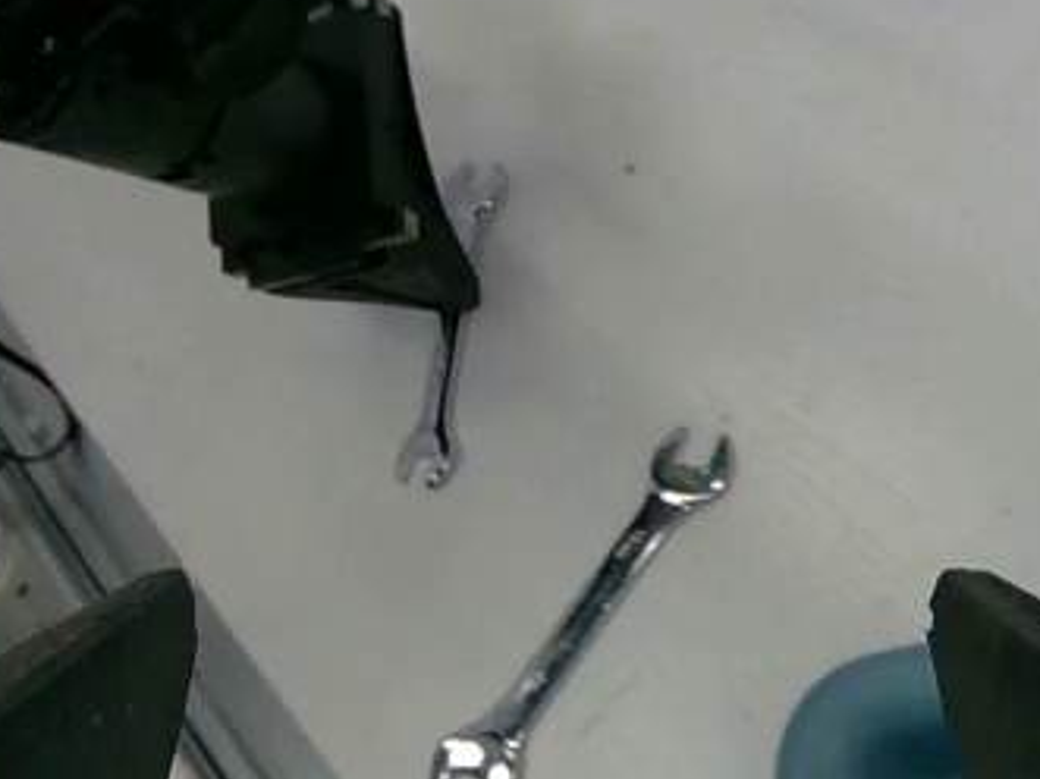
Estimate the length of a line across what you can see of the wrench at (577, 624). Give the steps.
Physical span ≈ 12.8 cm
Edge pixels: (472, 778), (688, 465)
Span in the image = sqrt((688 - 472)^2 + (778 - 465)^2) = 380 px
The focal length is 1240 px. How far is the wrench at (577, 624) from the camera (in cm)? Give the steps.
Depth = focal length * physical span / span in the image = 1240 * 12.8 / 380 = 41.8 cm
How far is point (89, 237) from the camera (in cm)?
61.6
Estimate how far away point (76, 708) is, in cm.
11.5
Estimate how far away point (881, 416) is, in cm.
41.2
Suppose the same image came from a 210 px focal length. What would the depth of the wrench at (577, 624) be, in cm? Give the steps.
Depth = focal length * physical span / span in the image = 210 * 12.8 / 380 = 7.1 cm
